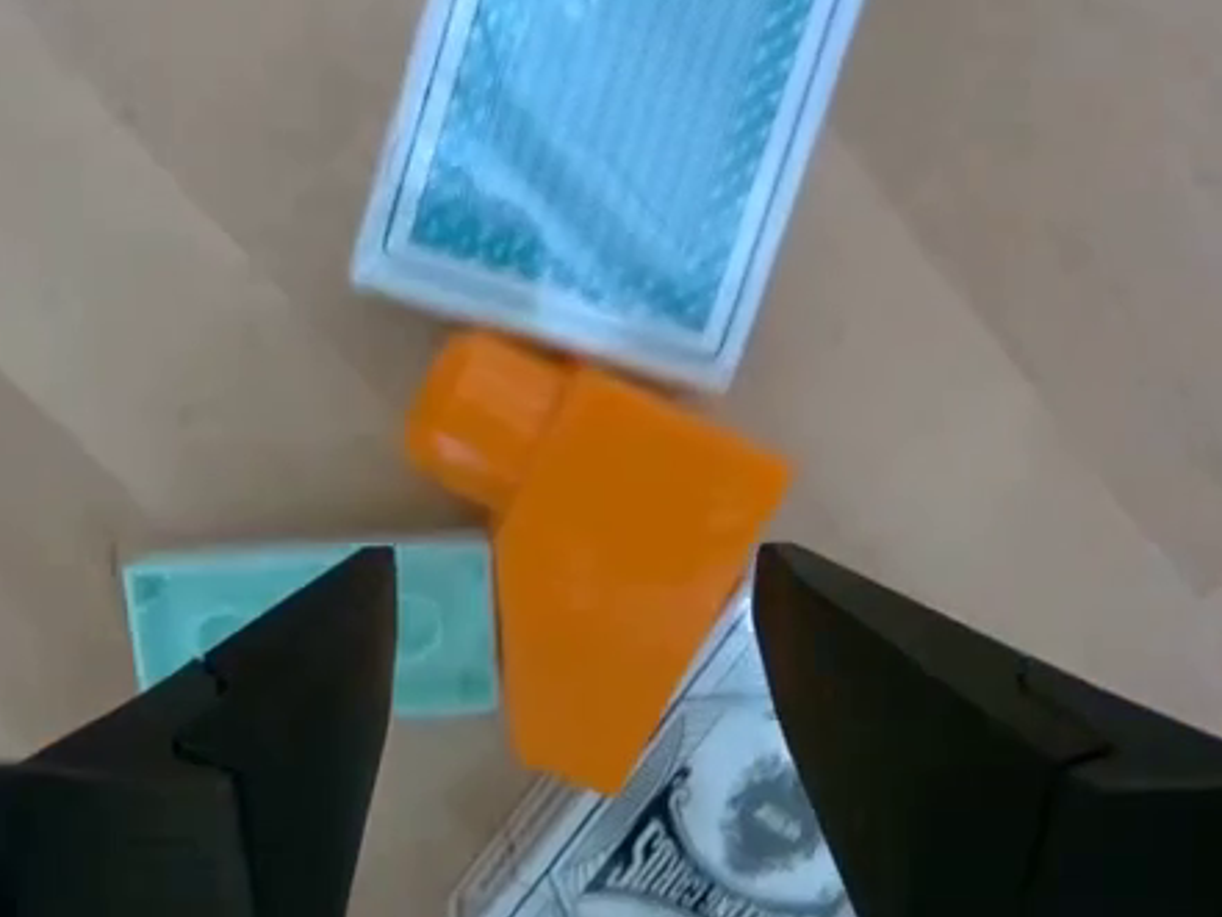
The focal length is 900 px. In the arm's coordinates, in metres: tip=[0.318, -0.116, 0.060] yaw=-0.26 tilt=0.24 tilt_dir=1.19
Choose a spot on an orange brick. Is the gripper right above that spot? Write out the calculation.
Orange brick: pixel (608, 561)
Where the gripper would land: (547, 520)
Error right in the picture ≈ 0.009 m
Error up in the picture ≈ -0.007 m
Picture right, in the arm's axes = (cos(yaw), sin(yaw)) = (cos(-0.26), sin(-0.26)) = (0.966, -0.257)
Picture up, in the arm's axes = (-sin(yaw), cos(yaw)) = (0.257, 0.966)
Move = error right × picture right + error up × picture up = 0.009 × (0.966, -0.257) + (-0.007) × (0.257, 0.966) = (0.007, -0.009) m
Goal = tip + move = (0.318, -0.116) + (0.007, -0.009) = (0.325, -0.125) m
Distance to move = √(0.007² + (-0.009)²) = 0.011 m
Lined up (within 0.02 m)? 0.011 < 0.02, so yes
